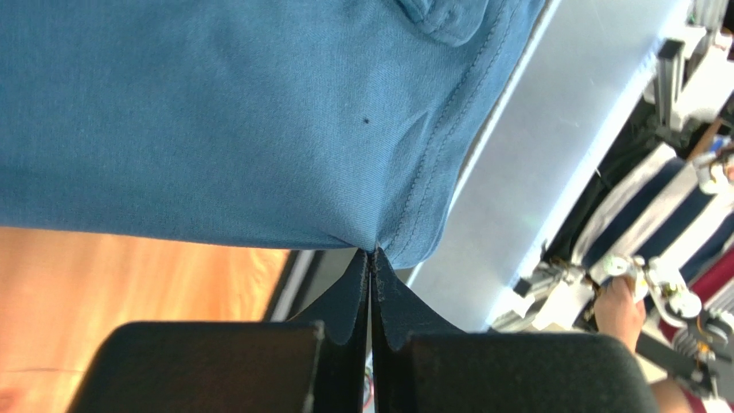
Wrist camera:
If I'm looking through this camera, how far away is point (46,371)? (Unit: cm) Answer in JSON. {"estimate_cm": 15.3}
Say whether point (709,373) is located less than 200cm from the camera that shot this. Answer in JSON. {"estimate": true}
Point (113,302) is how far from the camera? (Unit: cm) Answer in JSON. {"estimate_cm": 15.9}
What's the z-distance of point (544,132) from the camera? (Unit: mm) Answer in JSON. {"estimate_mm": 394}
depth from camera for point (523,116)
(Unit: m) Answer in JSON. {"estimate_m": 0.338}
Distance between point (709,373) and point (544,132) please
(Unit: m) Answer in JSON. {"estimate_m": 0.753}
